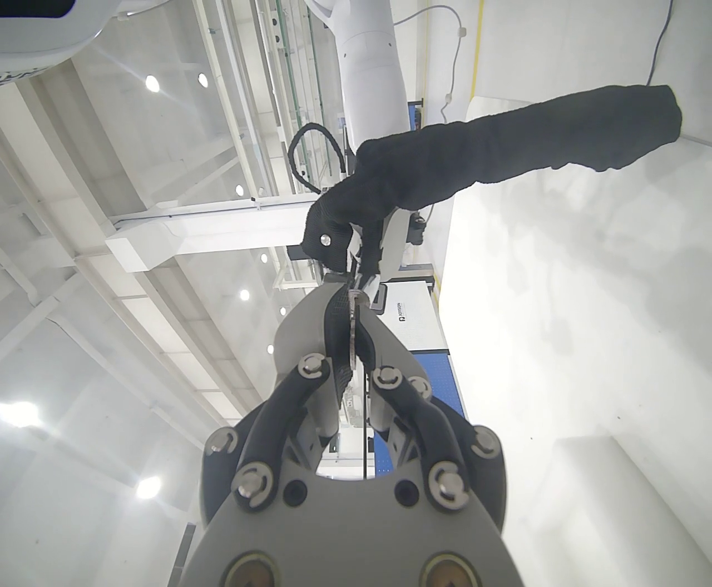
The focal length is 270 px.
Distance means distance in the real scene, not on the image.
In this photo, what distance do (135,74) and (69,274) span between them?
3.043 metres

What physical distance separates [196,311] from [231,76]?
382.3 centimetres

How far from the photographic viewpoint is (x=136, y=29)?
3.028m

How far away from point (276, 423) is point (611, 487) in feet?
0.853

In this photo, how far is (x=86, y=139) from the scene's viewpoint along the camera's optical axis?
3.297 meters

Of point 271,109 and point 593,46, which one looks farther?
point 271,109

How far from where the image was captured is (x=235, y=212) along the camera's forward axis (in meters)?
3.815

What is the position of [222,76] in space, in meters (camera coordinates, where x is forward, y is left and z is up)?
(3.772, 1.937, 3.426)

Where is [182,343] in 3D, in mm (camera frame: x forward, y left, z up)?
(4598, 2981, -677)

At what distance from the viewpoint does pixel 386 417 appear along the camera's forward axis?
84mm

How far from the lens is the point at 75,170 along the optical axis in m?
3.166

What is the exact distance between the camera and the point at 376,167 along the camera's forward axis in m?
0.154

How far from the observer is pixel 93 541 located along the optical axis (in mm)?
3209

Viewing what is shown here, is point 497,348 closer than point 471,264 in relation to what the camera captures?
Yes

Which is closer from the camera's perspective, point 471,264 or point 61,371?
point 471,264

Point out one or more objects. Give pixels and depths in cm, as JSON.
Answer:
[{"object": "key", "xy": [354, 328], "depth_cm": 11.6}]

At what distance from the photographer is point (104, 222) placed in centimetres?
362.6

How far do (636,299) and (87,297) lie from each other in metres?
5.611
